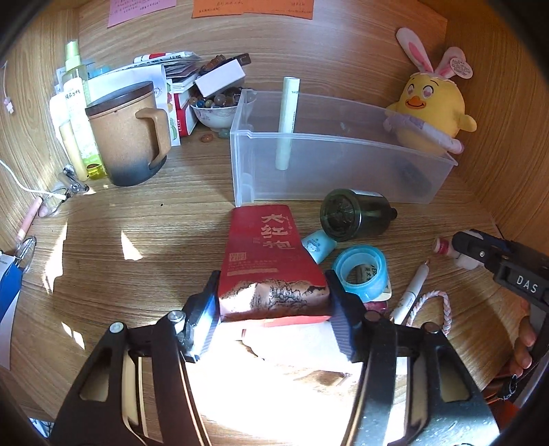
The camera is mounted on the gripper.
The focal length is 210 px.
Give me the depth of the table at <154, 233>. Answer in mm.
~175 mm.
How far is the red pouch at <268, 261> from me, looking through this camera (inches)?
~4.8 in.
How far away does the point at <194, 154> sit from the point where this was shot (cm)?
~27.1 cm.
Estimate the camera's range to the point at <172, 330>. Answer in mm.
~66 mm.
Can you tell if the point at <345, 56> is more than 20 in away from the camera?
No.
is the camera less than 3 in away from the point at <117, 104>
No.
